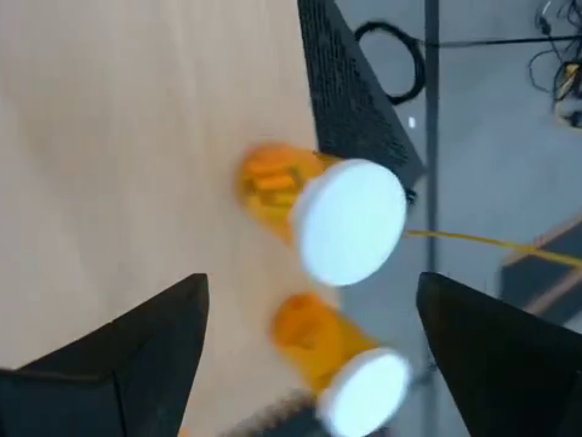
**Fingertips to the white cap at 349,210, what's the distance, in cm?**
3.4

